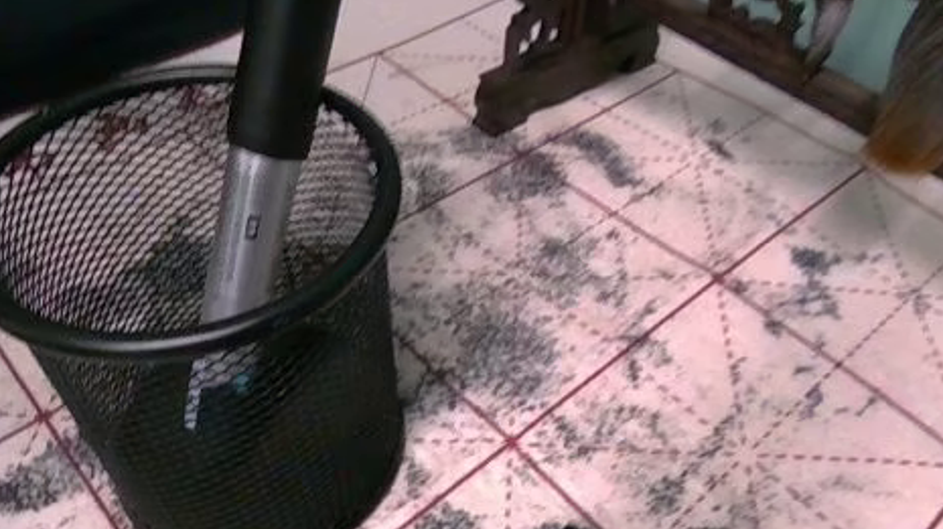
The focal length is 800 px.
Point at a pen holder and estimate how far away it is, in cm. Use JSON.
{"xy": [80, 223], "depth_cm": 20.1}
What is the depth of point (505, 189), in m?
0.31
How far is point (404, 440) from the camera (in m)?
0.24
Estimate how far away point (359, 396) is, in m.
0.19
